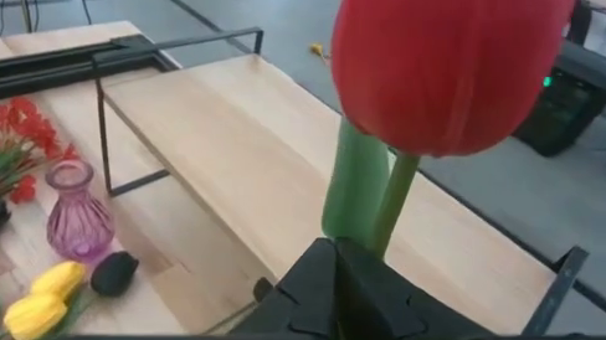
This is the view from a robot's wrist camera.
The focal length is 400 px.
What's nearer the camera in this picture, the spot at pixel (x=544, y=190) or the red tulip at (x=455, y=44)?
the red tulip at (x=455, y=44)
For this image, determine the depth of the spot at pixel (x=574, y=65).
2.32 m
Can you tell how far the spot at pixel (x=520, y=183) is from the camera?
2.15 m
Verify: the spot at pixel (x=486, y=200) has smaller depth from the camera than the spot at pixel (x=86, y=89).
no
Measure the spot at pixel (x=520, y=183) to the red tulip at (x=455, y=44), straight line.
2.35 m
